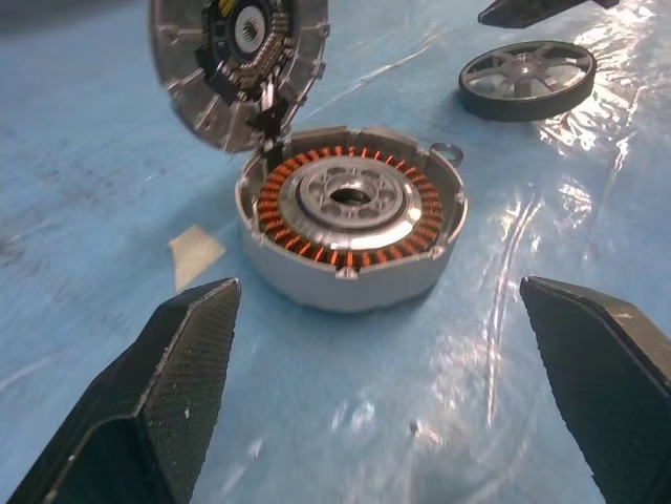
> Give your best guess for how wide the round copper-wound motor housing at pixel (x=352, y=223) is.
8.9 centimeters
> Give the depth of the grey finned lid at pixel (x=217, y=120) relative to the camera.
15.9 centimeters
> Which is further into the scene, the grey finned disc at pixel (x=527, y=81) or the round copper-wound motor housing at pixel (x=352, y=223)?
The grey finned disc
